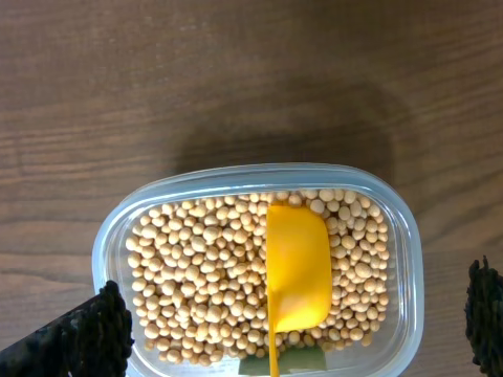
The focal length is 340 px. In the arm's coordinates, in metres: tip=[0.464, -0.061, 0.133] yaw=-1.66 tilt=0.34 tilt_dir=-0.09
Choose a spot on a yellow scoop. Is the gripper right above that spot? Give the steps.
Yellow scoop: pixel (298, 244)
Where the gripper would land: (287, 246)
Offset right in the image ≈ 0.005 m
Offset up in the image ≈ 0.000 m
Image right, in the arm's axes = (cos(yaw), sin(yaw)) = (cos(-1.66), sin(-1.66)) = (-0.089, -0.996)
Image up, in the arm's axes = (-sin(yaw), cos(yaw)) = (0.996, -0.089)
Move = offset right × image right + offset up × image up = 0.005 × (-0.089, -0.996) + 0.000 × (0.996, -0.089) = (0.000, -0.005) m
Target = tip + move = (0.464, -0.061) + (0.000, -0.005) = (0.464, -0.066) m
Length of the move = √(0.000² + (-0.005)²) = 0.005 m
Lined up (within 0.02 m)? 0.005 < 0.02, so yes
